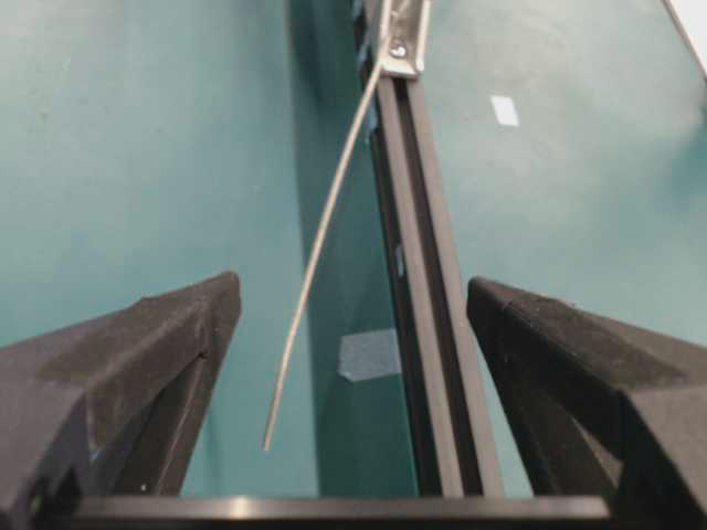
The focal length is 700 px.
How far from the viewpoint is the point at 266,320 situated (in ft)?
0.844

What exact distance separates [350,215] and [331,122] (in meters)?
0.051

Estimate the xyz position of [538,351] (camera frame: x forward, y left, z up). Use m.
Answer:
(0.119, -0.033, -0.016)

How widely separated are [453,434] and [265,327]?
81 millimetres

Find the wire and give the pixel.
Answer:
(320,243)

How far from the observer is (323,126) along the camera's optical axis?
1.025ft

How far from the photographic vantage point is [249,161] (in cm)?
29.3

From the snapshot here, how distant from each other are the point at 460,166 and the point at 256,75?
0.332 feet

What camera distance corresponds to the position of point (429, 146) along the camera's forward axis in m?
0.271

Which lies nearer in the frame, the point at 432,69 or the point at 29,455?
the point at 29,455

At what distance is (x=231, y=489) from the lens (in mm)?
224

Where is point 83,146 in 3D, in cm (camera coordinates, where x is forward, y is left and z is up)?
(27.7, 10.2, 4.5)

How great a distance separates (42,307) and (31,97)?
9.6 cm

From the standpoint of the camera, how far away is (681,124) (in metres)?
0.374

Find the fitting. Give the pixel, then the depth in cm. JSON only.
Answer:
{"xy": [399, 50], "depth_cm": 29.1}

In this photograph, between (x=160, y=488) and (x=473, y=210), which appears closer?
(x=160, y=488)

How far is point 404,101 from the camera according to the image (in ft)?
0.938

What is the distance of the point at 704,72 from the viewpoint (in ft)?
1.314

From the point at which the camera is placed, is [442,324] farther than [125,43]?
No
